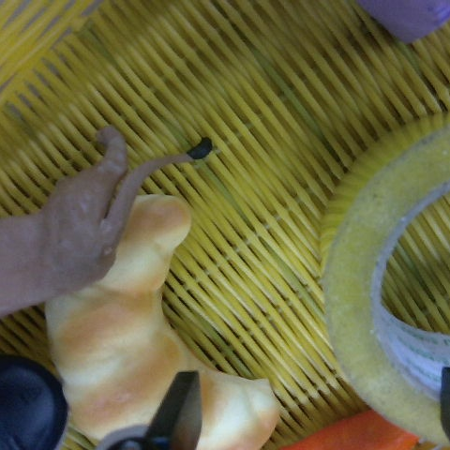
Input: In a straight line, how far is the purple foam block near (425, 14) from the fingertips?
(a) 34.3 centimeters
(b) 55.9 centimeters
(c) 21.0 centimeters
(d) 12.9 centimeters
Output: (d) 12.9 centimeters
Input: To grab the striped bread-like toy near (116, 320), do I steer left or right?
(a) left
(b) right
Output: (a) left
